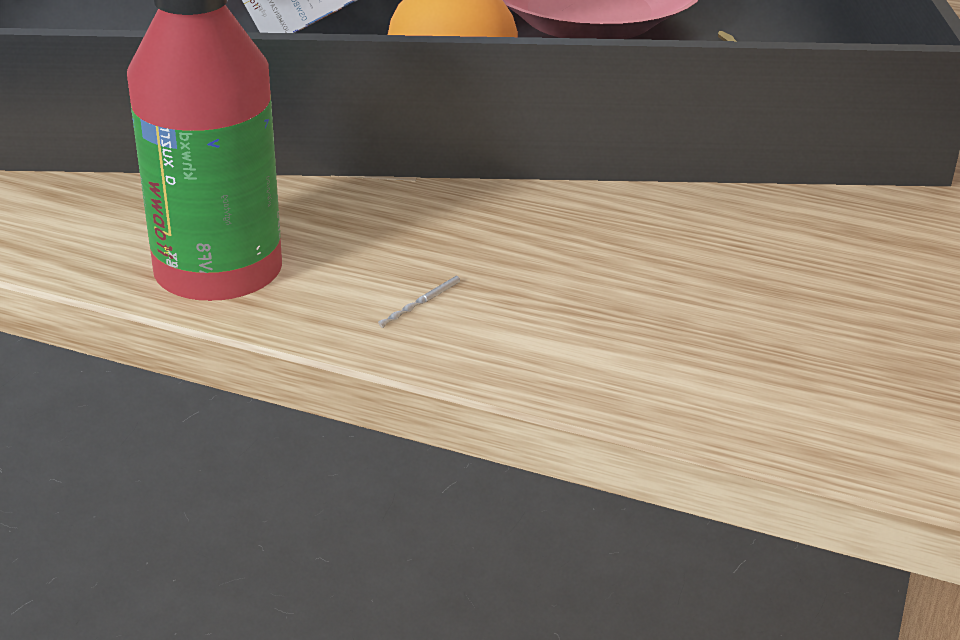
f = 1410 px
What is the Euclidean distance between the spot at (921, 128) and the spot at (372, 23)? I need it in meters. Just the number.
Answer:
0.348
Which is nearer to us in this shot, the spot at (372, 23) or the spot at (921, 128)?
Answer:
spot at (921, 128)
The spot at (944, 193) is how far from the spot at (471, 567)? I need it in meters. Just the number.
Answer:
0.791
How far does the spot at (425, 62) sit from the spot at (91, 40)? I need it in meters. Just the number.
Answer:
0.162
